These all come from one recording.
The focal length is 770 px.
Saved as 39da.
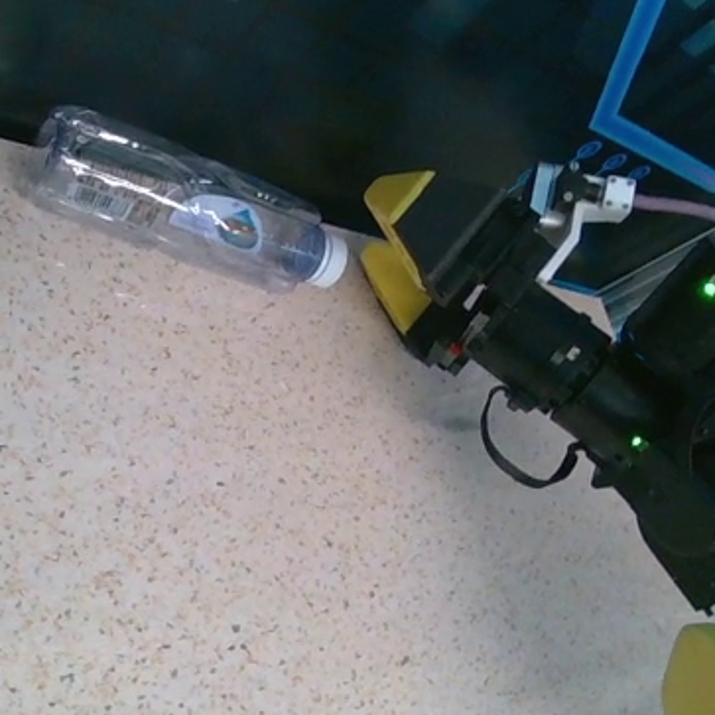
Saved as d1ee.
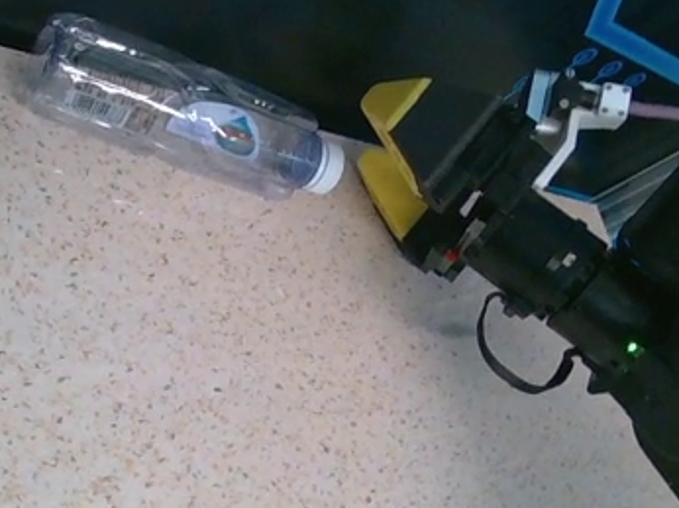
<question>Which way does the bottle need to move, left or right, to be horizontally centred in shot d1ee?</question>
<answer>right</answer>
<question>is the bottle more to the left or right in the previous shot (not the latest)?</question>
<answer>left</answer>
